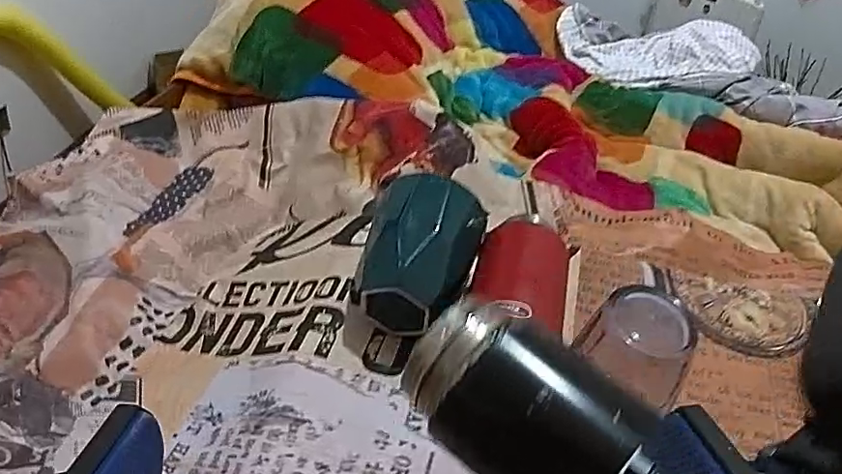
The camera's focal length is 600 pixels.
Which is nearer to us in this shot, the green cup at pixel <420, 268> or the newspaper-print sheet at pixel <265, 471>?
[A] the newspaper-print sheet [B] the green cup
[A]
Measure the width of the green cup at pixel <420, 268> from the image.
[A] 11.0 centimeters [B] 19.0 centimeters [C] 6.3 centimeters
[C]
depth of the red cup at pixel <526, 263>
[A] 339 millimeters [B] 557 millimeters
[A]
